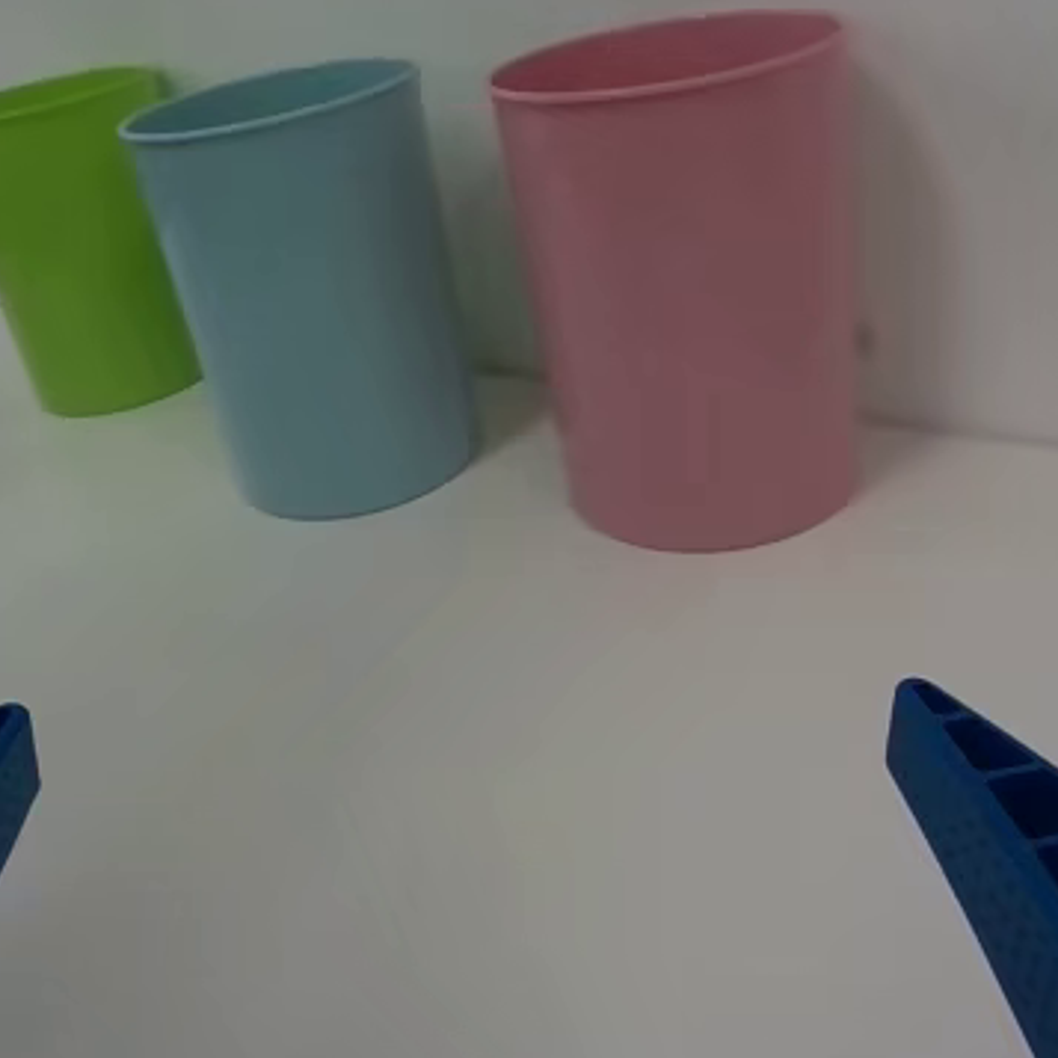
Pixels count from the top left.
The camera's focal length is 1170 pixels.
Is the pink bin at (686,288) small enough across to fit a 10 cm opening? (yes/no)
No

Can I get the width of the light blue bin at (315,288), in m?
Approx. 0.142 m

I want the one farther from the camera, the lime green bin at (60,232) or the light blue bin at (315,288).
The lime green bin

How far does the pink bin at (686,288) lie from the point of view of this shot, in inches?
Approx. 18.4 in

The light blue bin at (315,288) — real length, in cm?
Approx. 26.7 cm

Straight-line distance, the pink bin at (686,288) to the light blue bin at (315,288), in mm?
Approx. 187 mm

